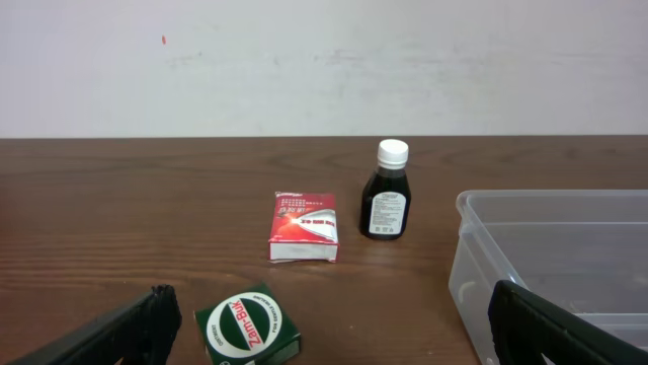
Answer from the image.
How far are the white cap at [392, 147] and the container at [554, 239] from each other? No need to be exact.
17 cm

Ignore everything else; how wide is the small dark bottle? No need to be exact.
5 cm

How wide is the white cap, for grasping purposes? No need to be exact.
3 cm

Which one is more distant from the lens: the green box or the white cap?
the white cap

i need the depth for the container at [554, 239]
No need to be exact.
30 cm

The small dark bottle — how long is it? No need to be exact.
11 cm

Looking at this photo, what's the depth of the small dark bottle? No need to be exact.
34 cm

